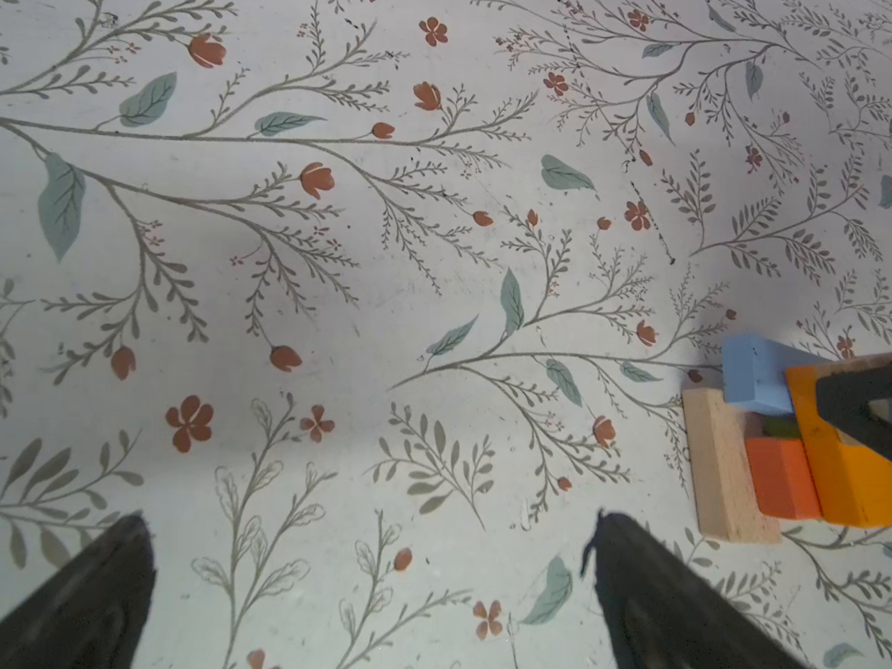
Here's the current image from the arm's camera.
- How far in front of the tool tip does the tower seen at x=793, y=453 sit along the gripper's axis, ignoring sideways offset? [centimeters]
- That'd be 8.1 cm.
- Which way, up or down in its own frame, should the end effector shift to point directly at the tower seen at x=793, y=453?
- The gripper should go down.
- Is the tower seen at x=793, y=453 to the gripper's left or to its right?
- My answer: right.
